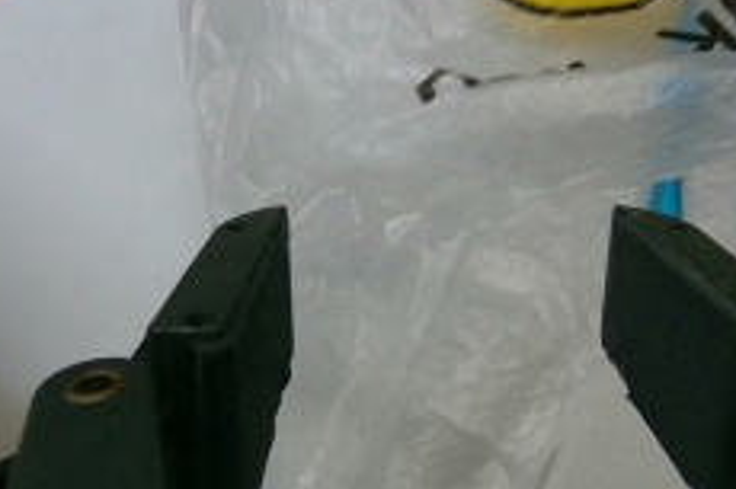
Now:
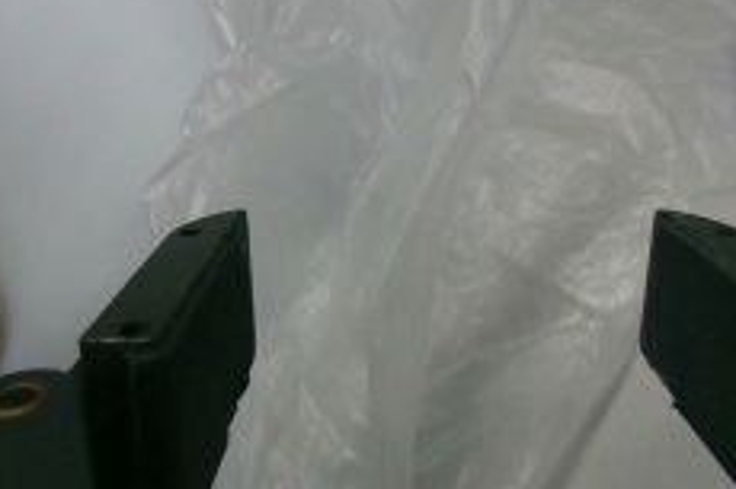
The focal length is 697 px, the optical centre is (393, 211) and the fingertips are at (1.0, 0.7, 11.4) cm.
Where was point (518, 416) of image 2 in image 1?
out of view
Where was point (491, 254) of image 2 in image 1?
[432, 412]
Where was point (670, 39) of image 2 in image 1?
[575, 228]
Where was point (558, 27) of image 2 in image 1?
[491, 217]
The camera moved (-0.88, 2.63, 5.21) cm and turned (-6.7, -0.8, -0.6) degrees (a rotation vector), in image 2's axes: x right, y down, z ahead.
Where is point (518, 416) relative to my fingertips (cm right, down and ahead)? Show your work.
In image 1: out of view, so can't triangulate
Depth: about 14.6 cm
Right of the camera = (x - centre x) * depth / focal length = (518 - 393) * 14.6 / 697 = 2.6 cm
Down from the camera = (y - centre y) * depth / focal length = (416 - 211) * 14.6 / 697 = 4.3 cm
From the fingertips = (right, down, depth) - fingertips = (2.6, 4.3, 14.6) - (1.0, 0.7, 11.4) = (1.6, 3.6, 3.2) cm
Would closing now pinch that exact spot? no
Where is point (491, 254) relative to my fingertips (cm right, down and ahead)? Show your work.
In image 1: (432, 412)
Lens distortion: small
Corrected for the turn = (432, 412) rotated by (6.7, 0.8, 0.6) degrees = (439, 327)
Parallax in y = 327 - 254 = 73 px
Pixels from centre = 327 - 211 = 116 px
Depth = (focal length * move down - pixels from centre * move ahead) / parallax = (697 * 2.63 - 116 * 5.21) / 73 = (1833.11 - 604.36) / 73 = 1228.75 / 73 = 16.8 cm
Right of the camera = (x - centre x) * depth / focal length = (491 - 393) * 16.8 / 697 = 2.4 cm
Down from the camera = (y - centre y) * depth / focal length = (254 - 211) * 16.8 / 697 = 1.0 cm
From the fingertips = (right, down, depth) - fingertips = (2.4, 1.0, 16.8) - (1.0, 0.7, 11.4) = (1.4, 0.3, 5.4) cm
Would closing now pinch that exact spot? no
